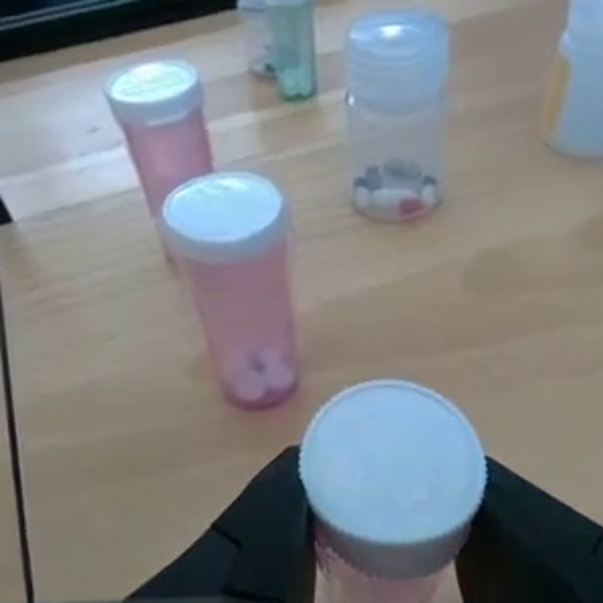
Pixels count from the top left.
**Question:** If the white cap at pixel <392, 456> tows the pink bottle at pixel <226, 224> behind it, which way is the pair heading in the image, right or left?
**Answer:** Right

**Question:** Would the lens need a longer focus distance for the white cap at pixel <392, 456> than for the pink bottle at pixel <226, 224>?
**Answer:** No

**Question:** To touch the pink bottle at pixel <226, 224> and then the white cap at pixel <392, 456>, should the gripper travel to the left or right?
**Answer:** Right

